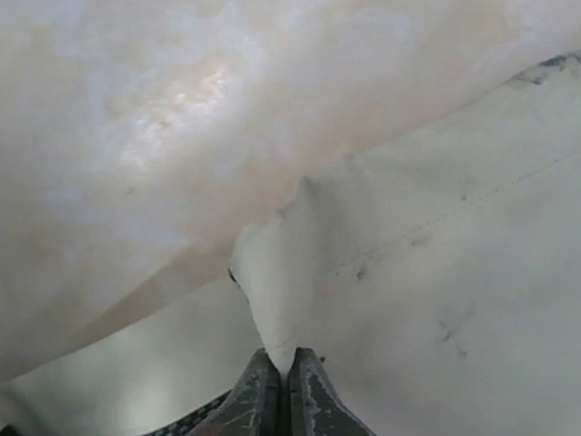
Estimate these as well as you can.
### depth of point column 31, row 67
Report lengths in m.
0.207 meters

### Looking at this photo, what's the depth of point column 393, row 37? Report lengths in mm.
179 millimeters

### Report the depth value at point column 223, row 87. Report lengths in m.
0.190 meters

